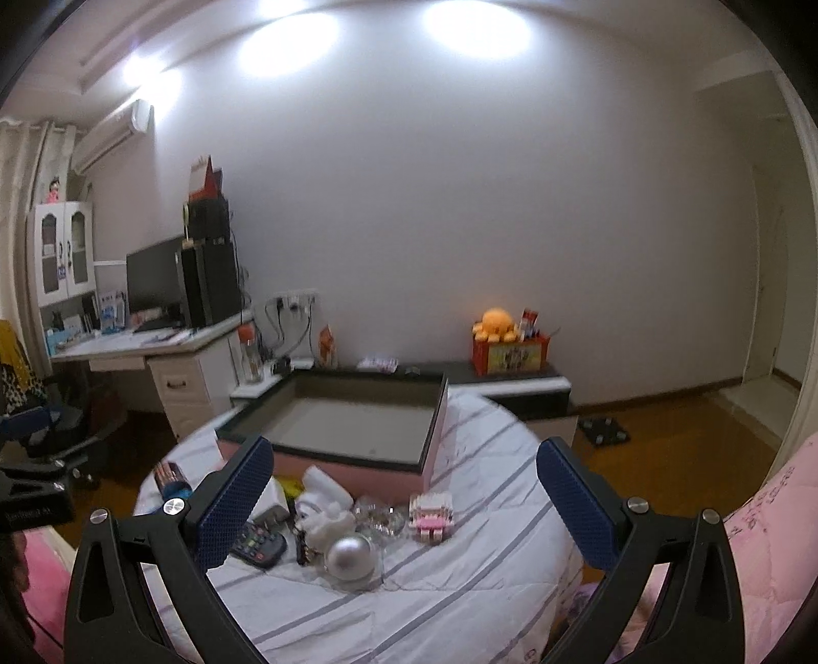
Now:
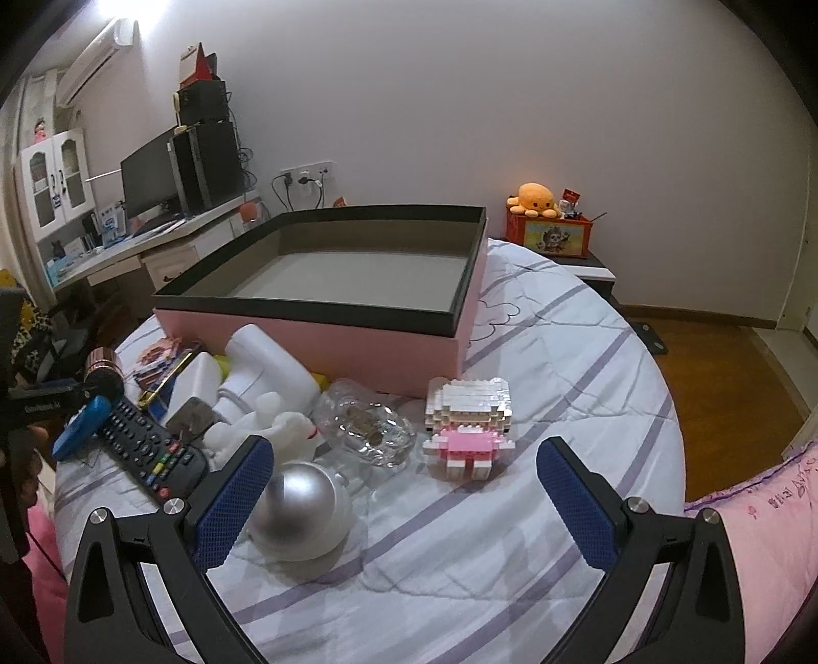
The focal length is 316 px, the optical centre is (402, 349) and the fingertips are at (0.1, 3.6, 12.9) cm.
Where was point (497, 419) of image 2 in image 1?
[445, 512]
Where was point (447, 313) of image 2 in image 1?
[417, 464]
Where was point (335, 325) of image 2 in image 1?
[355, 466]
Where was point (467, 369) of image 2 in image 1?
[430, 488]
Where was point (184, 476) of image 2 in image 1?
[272, 547]
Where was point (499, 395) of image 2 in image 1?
[446, 500]
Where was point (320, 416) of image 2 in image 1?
[357, 513]
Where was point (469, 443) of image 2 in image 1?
[431, 523]
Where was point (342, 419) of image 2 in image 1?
[368, 514]
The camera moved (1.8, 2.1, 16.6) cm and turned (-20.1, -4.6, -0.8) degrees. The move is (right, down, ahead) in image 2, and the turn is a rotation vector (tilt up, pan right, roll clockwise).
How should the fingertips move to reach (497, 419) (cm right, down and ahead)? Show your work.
Match in image 1: (445, 512)
Lens distortion: large, but it has little effect on this depth
Without the rotation = (445, 512) rotated by (20.1, 4.6, 0.8) degrees = (464, 391)
Shift in x = 464 - 497 = -33 px
Pixels from centre = 464 - 402 = 62 px
Depth = (focal length * move right - pixels from centre * move ahead) / shift = (316 * 1.8 - 62 * 16.6) / (-33) = (568.8 - 1029.2) / (-33) = -460.4 / (-33) = 14.0 cm
Right of the camera: about 4.4 cm
Down from the camera: about 3.2 cm
From the fingertips = (right, down, depth) - fingertips = (4.4, 3.2, 14.0) - (0.1, 3.6, 12.9) = (4.3, -0.4, 1.1) cm
If I closed now, would that point be between the fingertips? maybe
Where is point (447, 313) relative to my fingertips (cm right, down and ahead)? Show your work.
Match in image 1: (417, 464)
Lens distortion: too large to triangulate
Depth: about 15.1 cm
Right of the camera = (x - centre x) * depth / focal length = (447 - 402) * 15.1 / 316 = 2.2 cm
Down from the camera = (y - centre y) * depth / focal length = (313 - 349) * 15.1 / 316 = -1.7 cm
From the fingertips = (right, down, depth) - fingertips = (2.2, -1.7, 15.1) - (0.1, 3.6, 12.9) = (2.1, -5.3, 2.2) cm
If I closed now, would that point be between the fingertips? no
